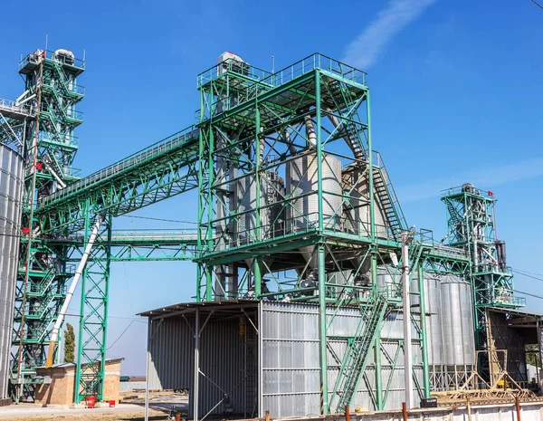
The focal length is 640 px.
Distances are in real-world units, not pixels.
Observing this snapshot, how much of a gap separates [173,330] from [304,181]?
33.8 ft

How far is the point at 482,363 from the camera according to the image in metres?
63.4

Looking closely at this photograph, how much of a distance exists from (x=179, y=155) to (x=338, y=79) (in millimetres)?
13654

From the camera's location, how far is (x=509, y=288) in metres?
68.1

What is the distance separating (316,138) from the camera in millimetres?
33031

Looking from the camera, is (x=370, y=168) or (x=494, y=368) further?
(x=494, y=368)

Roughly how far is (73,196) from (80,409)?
17221 mm

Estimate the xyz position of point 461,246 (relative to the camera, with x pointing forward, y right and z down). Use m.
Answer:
(71.50, 21.31, 4.07)

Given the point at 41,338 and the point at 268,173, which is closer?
the point at 268,173

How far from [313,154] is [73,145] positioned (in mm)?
36305

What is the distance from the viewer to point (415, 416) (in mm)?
25406

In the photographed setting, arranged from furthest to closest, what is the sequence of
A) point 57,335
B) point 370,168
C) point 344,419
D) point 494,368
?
point 494,368 > point 57,335 > point 370,168 > point 344,419

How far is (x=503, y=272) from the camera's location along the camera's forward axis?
6825 cm

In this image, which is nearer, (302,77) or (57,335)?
(302,77)

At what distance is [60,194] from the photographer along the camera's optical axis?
54.7 metres

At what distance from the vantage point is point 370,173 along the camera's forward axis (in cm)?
3416

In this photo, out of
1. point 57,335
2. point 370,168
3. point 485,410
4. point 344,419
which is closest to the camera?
point 344,419

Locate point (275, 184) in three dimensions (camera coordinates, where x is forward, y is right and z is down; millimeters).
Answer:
(37812, 242, -1560)

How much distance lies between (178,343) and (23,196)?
27.0 m

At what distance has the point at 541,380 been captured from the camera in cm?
4903

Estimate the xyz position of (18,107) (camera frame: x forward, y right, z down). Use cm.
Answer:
(5856, -2329, -950)

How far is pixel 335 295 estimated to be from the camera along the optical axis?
116ft

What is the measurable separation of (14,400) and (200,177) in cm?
2658
